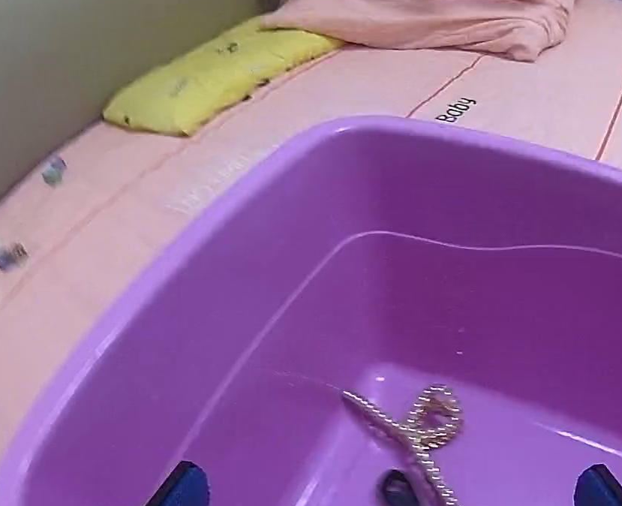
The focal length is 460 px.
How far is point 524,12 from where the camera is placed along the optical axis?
0.704 metres

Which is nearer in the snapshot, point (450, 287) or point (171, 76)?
point (450, 287)

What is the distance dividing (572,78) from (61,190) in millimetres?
837

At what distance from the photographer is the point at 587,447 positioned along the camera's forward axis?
0.813 feet

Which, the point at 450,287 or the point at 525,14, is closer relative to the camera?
the point at 450,287

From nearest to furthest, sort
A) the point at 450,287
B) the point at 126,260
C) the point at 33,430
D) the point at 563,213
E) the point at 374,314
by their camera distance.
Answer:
the point at 33,430, the point at 563,213, the point at 450,287, the point at 374,314, the point at 126,260

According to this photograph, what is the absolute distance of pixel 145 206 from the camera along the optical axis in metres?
0.550

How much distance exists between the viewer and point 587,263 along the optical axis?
0.657 ft

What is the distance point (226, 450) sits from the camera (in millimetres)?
208

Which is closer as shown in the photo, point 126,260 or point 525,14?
point 126,260

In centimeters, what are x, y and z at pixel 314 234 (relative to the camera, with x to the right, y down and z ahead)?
(0.2, -0.9, 23.5)

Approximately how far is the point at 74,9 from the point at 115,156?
31.3 centimetres

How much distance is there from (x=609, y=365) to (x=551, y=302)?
57 millimetres

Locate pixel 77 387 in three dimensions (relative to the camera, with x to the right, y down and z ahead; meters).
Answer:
(-0.079, 0.040, 0.135)

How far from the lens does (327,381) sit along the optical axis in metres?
0.284

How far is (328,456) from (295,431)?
4.3 cm

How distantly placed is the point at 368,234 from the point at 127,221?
37.8cm

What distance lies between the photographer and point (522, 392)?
0.897 feet

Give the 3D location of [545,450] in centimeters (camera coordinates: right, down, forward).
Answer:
(15.4, 12.8, 25.5)

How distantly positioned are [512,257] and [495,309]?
4.0 centimetres

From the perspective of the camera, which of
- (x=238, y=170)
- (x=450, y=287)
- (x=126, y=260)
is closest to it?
(x=450, y=287)

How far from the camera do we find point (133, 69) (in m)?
0.802

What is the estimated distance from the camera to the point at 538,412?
27.2 centimetres
